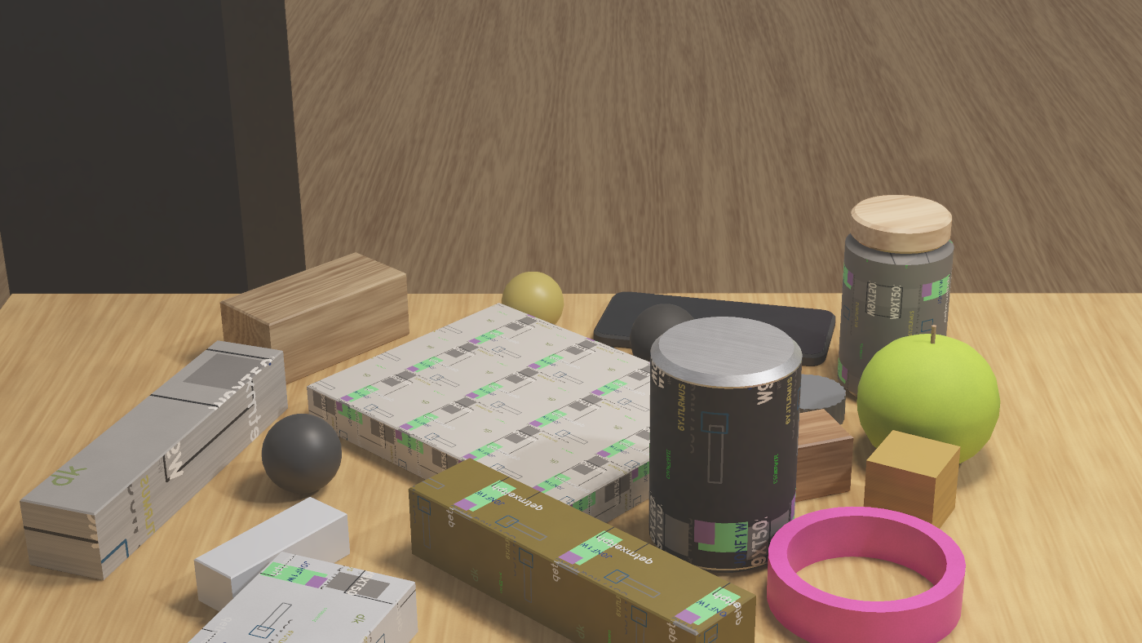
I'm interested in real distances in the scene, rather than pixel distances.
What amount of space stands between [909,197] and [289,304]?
375 mm

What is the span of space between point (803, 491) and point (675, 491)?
10.2 centimetres

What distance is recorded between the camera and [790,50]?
13.515 ft

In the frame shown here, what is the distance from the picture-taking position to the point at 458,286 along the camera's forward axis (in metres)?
2.937

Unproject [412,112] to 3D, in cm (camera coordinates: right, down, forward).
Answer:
(-33.0, -43.5, 374.9)

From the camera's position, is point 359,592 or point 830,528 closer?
point 359,592

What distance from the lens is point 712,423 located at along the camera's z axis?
858 mm

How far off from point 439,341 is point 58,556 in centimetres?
27.7

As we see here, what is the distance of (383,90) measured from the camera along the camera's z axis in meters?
3.887

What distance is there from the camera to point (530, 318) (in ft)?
3.654

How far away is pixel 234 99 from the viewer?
84.37 inches

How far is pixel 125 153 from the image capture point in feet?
7.058

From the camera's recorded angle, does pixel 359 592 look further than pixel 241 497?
No

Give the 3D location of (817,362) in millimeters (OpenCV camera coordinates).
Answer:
(151, 25, 1102)

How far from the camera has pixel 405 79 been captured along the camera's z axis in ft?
12.974

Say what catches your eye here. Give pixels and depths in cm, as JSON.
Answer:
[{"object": "box", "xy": [568, 565], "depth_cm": 83.3}, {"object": "block", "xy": [265, 543], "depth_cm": 88.1}]

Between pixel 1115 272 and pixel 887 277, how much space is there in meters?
2.067

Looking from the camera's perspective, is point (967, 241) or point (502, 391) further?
point (967, 241)
